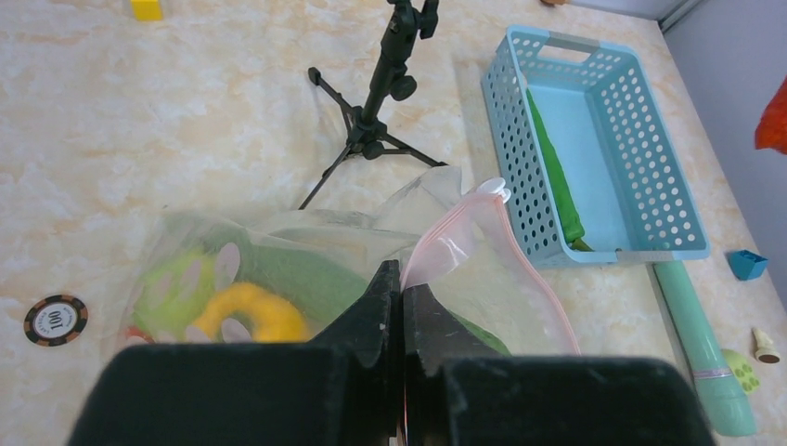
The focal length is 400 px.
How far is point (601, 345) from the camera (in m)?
0.461
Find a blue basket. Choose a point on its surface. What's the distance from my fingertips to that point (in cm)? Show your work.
Where the fingertips would meet: at (400, 275), depth ≈ 14.9 cm
Blue basket: at (591, 93), depth ≈ 59.8 cm
Forward = object depth - fingertip depth = 59.8 - 14.9 = 44.9 cm
Right of the fingertips ≈ 28.8 cm
Down from the fingertips ≈ -21.4 cm
Straight-line distance = √(forward² + right² + down²) = √(44.9² + 28.8² + (-21.4)²) = 57.5 cm
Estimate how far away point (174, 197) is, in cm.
37.3
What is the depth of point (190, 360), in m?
0.034
